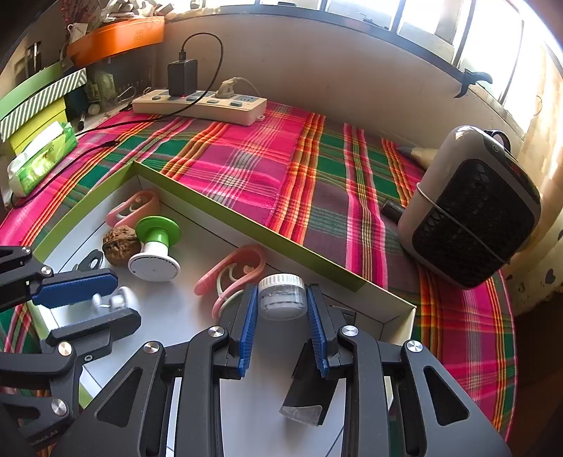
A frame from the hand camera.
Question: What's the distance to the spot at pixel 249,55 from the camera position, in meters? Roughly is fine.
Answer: Approx. 0.33 m

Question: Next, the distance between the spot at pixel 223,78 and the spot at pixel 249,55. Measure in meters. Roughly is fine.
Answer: Approx. 0.08 m

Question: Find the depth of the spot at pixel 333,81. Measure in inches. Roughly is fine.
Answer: Approx. 13 in

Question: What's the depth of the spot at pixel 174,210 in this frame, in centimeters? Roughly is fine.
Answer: Approx. 16 cm

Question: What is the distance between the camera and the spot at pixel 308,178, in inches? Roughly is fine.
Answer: Approx. 9 in

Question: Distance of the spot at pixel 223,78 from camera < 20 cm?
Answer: Nope

